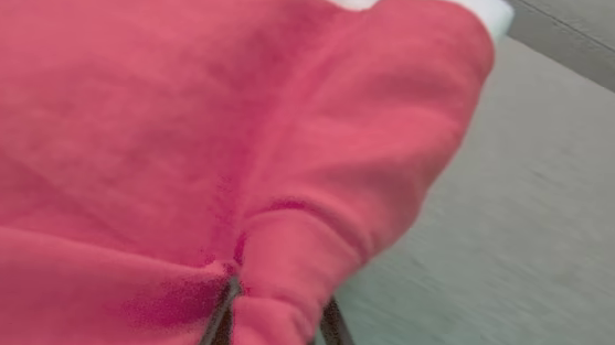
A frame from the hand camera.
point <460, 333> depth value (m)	0.148
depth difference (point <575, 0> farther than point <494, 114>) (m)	0.197
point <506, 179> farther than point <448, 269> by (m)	0.042
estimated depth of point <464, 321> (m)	0.151
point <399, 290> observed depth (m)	0.150
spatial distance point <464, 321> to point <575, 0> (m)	0.362
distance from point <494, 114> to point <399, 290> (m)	0.115
